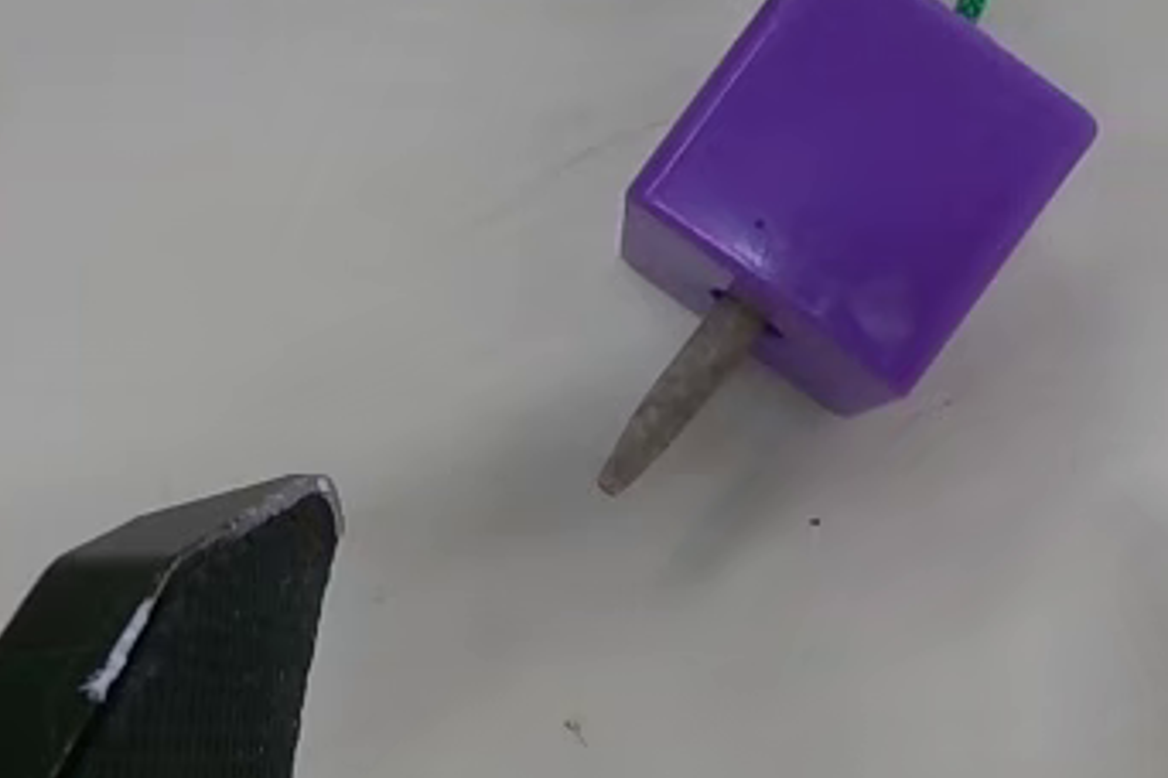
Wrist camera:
the purple cube est. width ... 29 millimeters.
distance from camera to the purple cube ... 111 millimeters.
